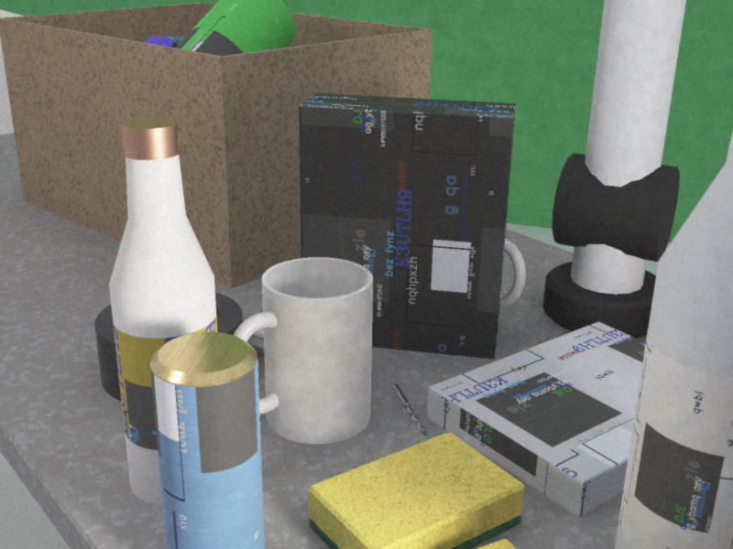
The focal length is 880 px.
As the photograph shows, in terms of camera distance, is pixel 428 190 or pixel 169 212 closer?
pixel 169 212

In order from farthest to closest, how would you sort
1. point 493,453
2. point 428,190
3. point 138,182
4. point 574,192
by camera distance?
1. point 574,192
2. point 428,190
3. point 493,453
4. point 138,182

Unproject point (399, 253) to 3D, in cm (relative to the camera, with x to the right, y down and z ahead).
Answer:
(2.6, -1.6, 70.0)

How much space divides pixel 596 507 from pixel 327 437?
0.598 ft

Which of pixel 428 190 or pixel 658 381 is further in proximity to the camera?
pixel 428 190

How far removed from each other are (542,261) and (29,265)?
0.532 meters

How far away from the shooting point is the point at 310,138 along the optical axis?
678 mm

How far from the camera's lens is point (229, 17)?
0.879 m

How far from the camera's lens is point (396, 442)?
60.5cm

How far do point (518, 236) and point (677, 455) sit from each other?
0.599m

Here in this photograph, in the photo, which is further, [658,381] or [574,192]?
[574,192]

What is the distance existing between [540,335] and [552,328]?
2.1cm

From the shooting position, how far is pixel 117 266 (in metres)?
0.494

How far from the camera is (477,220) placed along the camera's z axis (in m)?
0.678

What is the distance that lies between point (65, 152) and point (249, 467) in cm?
65.5

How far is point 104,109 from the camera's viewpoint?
2.986 ft

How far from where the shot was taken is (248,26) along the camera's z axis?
0.881 m

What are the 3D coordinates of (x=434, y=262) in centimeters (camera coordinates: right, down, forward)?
(5.4, -1.0, 69.7)

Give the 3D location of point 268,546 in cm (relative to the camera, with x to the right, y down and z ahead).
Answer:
(-5.7, 15.7, 50.4)

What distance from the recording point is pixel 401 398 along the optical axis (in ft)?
2.140

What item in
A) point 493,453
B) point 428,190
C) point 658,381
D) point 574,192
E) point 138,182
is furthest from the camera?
point 574,192

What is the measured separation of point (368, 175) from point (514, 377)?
0.625 feet

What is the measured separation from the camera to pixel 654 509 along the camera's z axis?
43.1 cm
